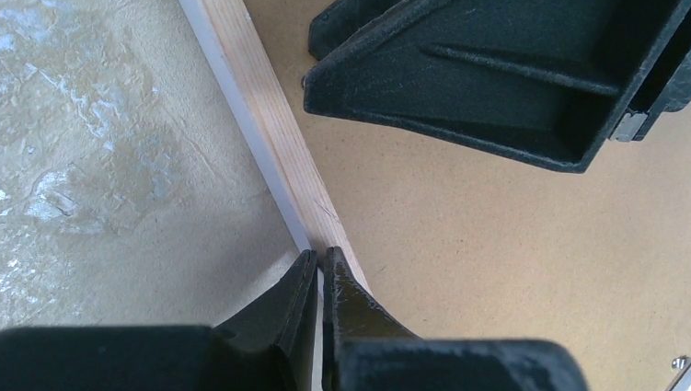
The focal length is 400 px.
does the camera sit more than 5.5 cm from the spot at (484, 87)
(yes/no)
yes
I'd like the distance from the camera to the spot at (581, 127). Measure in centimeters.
It's roughly 10 cm from the lens.
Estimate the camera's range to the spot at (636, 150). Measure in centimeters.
About 27 cm from the camera.
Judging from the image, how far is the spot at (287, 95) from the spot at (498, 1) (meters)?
Looks like 0.08 m.
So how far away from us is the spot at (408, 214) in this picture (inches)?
Looks like 7 in.
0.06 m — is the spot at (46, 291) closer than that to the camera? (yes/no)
no
